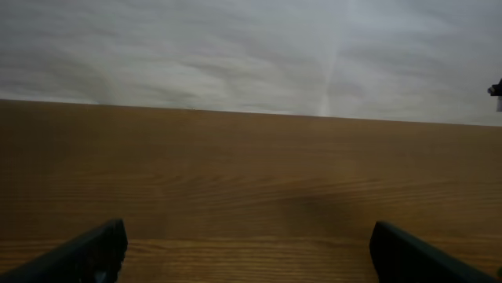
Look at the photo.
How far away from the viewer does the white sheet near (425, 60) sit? Estimated at 61.9 cm.
